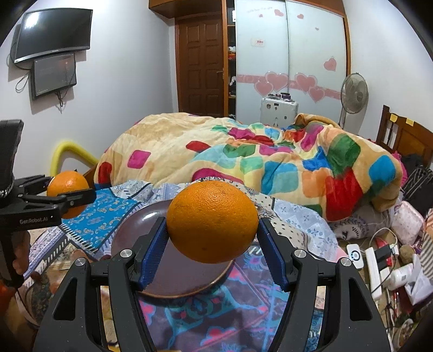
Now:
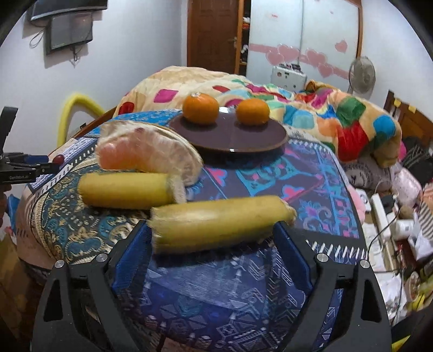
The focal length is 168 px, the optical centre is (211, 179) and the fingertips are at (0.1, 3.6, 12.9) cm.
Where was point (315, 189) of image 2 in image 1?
[249, 327]
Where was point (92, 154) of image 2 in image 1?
[60, 256]
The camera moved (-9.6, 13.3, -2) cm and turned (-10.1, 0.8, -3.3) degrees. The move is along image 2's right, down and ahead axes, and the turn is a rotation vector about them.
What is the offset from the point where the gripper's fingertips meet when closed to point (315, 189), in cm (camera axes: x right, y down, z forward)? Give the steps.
Match in image 1: (249, 327)
Lens distortion: too large to triangulate
Depth by eye ~ 17.8 cm
Right of the camera ~ 12.9 cm
Down from the camera ~ 1.2 cm
Offset = (right, down, depth) - fingertips = (12.9, 1.2, 17.8) - (0.1, 3.6, 12.9) = (12.8, -2.4, 4.9) cm
If I closed now, would that point be between the fingertips? no
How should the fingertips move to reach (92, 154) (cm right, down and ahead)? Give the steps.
Match in image 1: (60, 256)
Lens distortion: too large to triangulate
Depth by eye ~ 22.5 cm
Right of the camera ~ -19.8 cm
Down from the camera ~ -4.1 cm
Offset = (right, down, depth) - fingertips = (-19.8, -4.1, 22.5) - (0.1, 3.6, 12.9) = (-19.9, -7.7, 9.6) cm
If I closed now, would that point be between the fingertips? no
